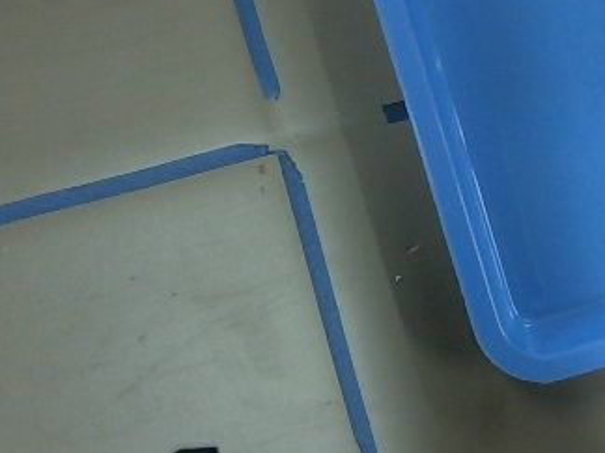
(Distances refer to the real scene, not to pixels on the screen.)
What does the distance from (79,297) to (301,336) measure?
11.7cm

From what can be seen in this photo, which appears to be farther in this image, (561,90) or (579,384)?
(579,384)

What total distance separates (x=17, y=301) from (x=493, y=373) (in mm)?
252

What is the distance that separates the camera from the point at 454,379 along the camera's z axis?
0.47m

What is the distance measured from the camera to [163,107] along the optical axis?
1.483 feet

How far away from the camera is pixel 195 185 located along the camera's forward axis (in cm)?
45.9

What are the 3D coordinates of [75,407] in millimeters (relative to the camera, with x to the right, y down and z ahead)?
(-117, 94, 487)

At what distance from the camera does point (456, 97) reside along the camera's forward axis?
0.44 metres

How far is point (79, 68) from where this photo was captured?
452 millimetres

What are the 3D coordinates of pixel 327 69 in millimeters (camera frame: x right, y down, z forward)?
(13, -80, 441)

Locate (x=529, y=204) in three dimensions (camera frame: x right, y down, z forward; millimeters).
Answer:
(118, -11, 444)

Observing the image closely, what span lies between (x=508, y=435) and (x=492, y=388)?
28 mm

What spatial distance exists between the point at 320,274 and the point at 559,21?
18.2 centimetres

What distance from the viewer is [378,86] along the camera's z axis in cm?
44.1

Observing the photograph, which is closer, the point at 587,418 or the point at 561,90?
the point at 561,90

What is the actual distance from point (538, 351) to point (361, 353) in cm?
9.5

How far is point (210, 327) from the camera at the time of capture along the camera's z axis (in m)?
0.47

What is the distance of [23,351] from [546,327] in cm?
27.3

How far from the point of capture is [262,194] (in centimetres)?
45.7

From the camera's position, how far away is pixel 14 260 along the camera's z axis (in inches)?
18.67

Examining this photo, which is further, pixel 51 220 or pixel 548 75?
pixel 51 220
